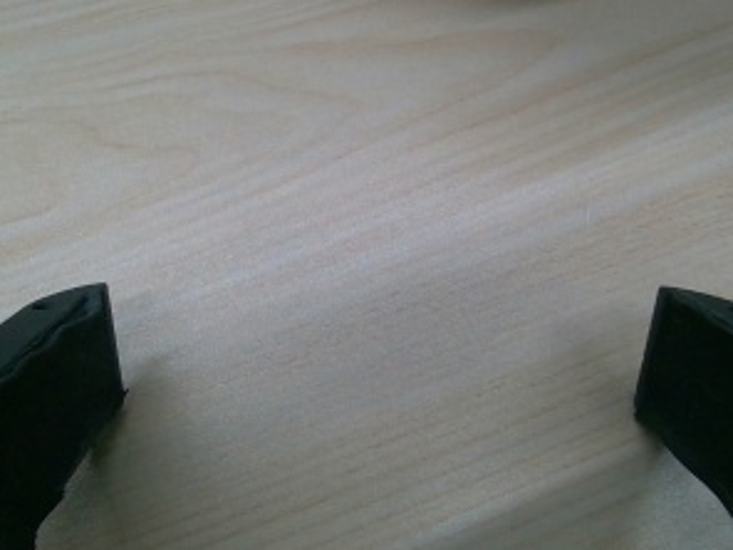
Which is closer to the camera if you compare the spot at (278, 38) and the spot at (593, 536)?
The spot at (593, 536)
Which is closer to the camera if you compare the spot at (347, 194) and the spot at (26, 310)?
The spot at (26, 310)
Which is closer to the camera if you compare the spot at (68, 496) and the spot at (729, 276)?
The spot at (68, 496)
how about the spot at (550, 333), is it farther than 40 mm from the camera
True or false?
True
